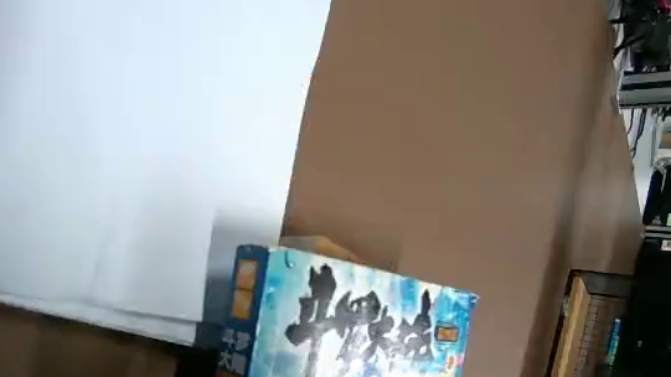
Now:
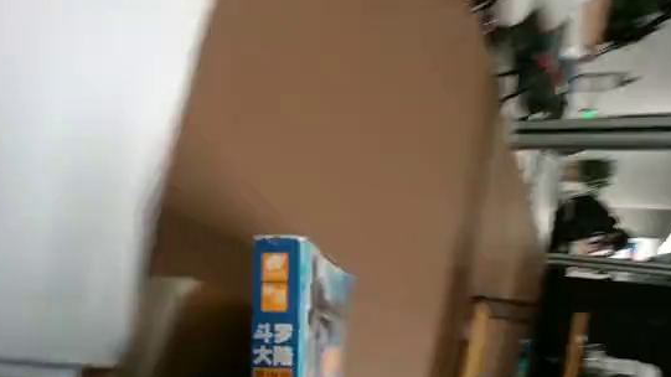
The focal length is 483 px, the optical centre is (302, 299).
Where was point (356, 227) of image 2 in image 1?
[470, 193]
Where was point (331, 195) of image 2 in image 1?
[449, 157]
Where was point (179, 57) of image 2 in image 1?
out of view
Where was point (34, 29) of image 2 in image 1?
out of view
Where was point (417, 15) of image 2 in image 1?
out of view
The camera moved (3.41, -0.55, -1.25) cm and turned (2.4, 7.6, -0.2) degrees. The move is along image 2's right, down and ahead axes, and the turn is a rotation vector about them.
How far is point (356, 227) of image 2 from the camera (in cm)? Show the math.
In image 1: (470, 193)
Lens distortion: small
With the camera's turn undone = (470, 193) rotated by (-2.4, -7.6, 0.2) degrees = (400, 218)
Shift in x = 400 - 356 = 44 px
Pixels from centre = 400 - 302 = 98 px
Depth = (focal length * move right - pixels from centre * move ahead) / shift = (483 * 3.41 - 98 * (-1.25)) / 44 = (1647.03 - (-122.5)) / 44 = 1769.53 / 44 = 40.2 cm
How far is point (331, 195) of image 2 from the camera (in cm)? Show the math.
In image 1: (449, 157)
Lens distortion: small
With the camera's turn undone = (449, 157) rotated by (-2.4, -7.6, 0.2) degrees = (381, 183)
Shift in x = 381 - 331 = 50 px
Pixels from centre = 381 - 302 = 79 px
Depth = (focal length * move right - pixels from centre * move ahead) / shift = (483 * 3.41 - 79 * (-1.25)) / 50 = (1647.03 - (-98.75)) / 50 = 1745.78 / 50 = 34.9 cm
